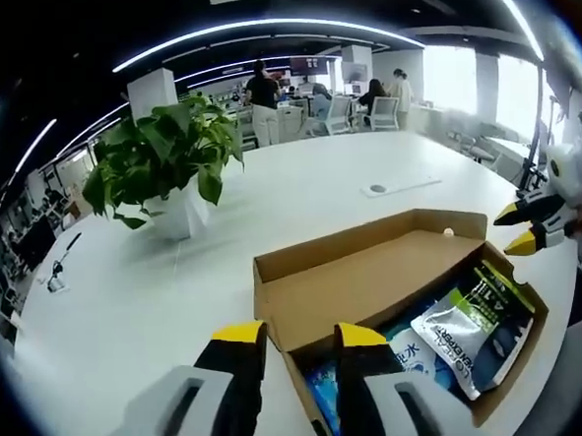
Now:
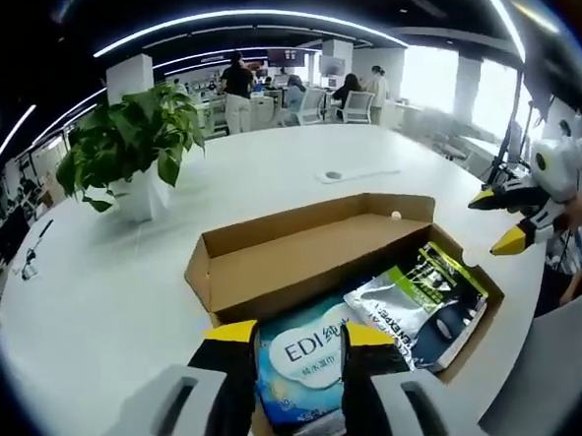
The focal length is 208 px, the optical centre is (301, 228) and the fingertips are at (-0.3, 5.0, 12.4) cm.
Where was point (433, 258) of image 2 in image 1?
[487, 277]
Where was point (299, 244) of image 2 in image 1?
[358, 266]
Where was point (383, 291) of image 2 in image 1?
[446, 315]
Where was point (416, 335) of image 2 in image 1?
[476, 356]
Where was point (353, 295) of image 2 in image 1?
[419, 321]
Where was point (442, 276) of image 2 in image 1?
[496, 295]
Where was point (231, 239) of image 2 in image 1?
[286, 263]
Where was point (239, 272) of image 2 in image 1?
[300, 299]
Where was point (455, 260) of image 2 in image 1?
[506, 278]
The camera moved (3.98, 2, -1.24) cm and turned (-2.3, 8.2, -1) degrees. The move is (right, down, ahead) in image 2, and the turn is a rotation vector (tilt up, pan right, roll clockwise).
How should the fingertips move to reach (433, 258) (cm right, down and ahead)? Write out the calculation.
Same point in image 1: (487, 277)
Lens distortion: too large to triangulate
Depth ≈ 23.3 cm
Right of the camera ≈ 17.5 cm
Down from the camera ≈ 3.9 cm
Offset = (right, down, depth) - fingertips = (17.5, 3.9, 23.3) - (-0.3, 5.0, 12.4) = (17.8, -1.1, 10.9) cm
Would the fingertips close on that exact spot? no
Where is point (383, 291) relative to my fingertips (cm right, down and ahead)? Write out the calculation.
Same point in image 1: (446, 315)
Lens distortion: too large to triangulate
Depth ≈ 20.8 cm
Right of the camera ≈ 9.0 cm
Down from the camera ≈ 6.9 cm
Offset = (right, down, depth) - fingertips = (9.0, 6.9, 20.8) - (-0.3, 5.0, 12.4) = (9.3, 1.9, 8.4) cm
Would the fingertips close on that exact spot? no
